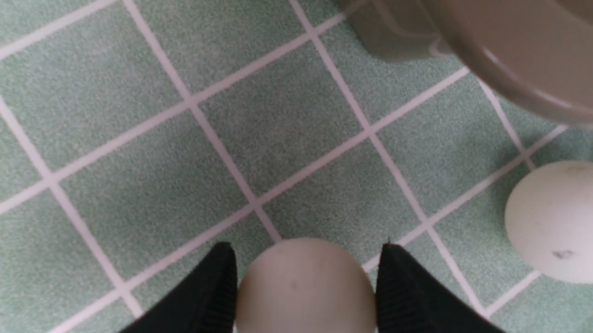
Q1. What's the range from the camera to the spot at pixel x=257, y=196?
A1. The depth is 14.0 cm.

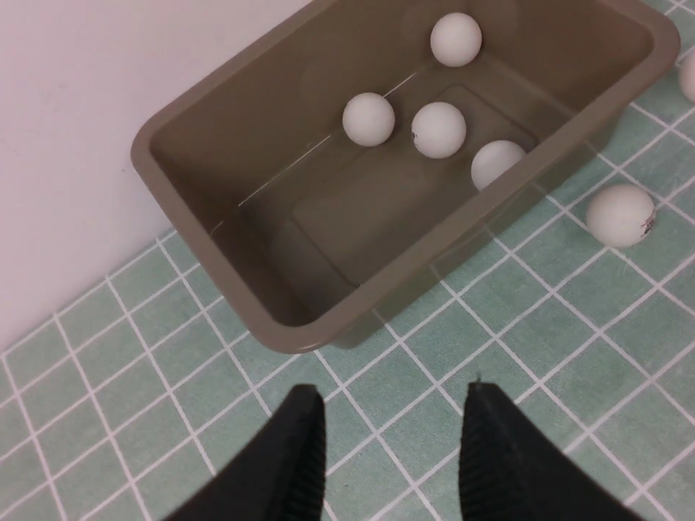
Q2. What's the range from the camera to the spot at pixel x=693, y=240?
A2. The depth is 40.6 cm.

